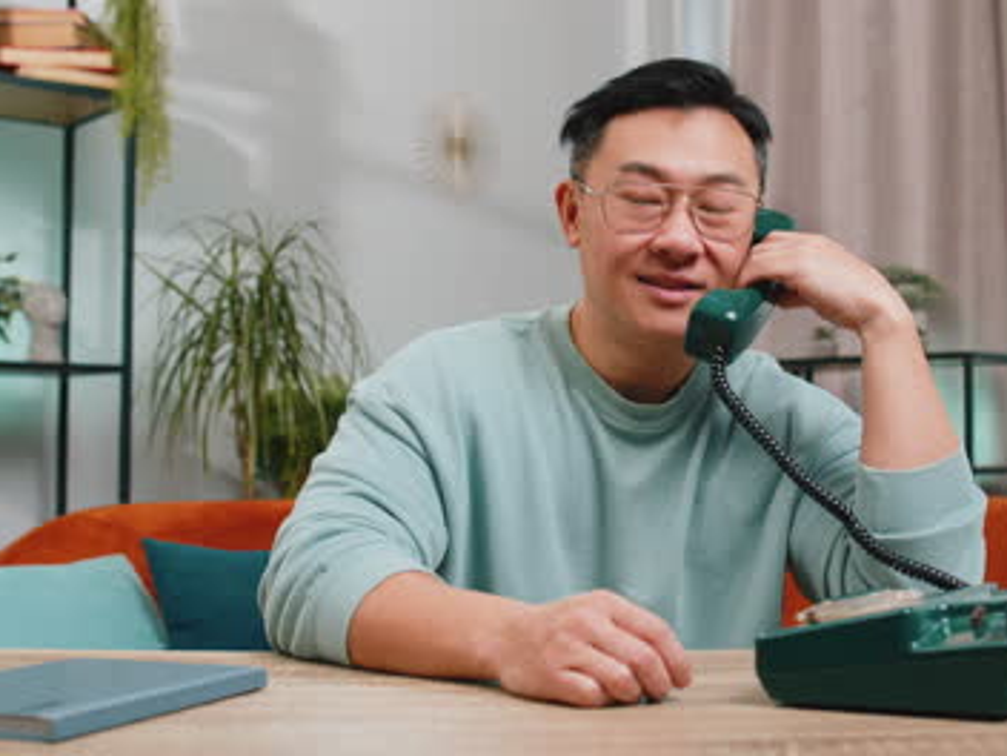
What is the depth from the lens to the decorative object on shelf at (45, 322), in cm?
285.7
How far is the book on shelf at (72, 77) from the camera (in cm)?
281.1
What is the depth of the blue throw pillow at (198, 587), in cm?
188.5
